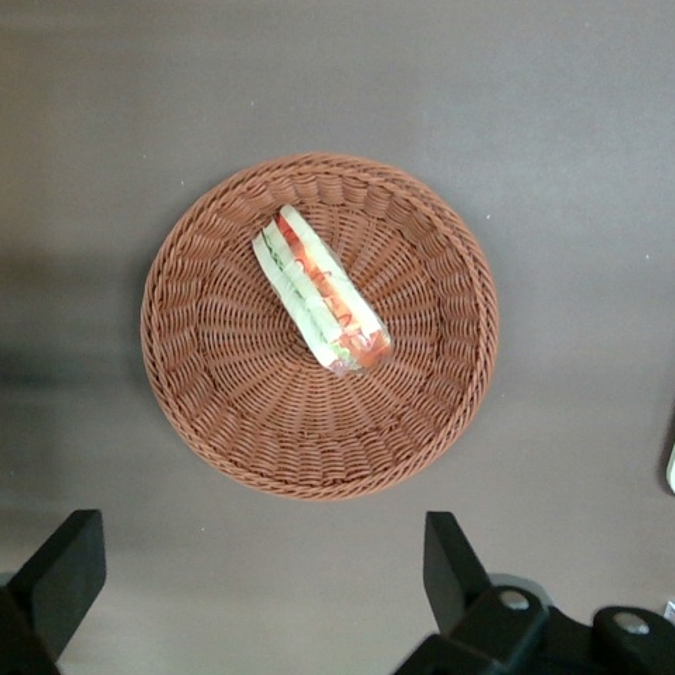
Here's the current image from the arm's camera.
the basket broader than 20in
no
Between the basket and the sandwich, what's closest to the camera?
the sandwich
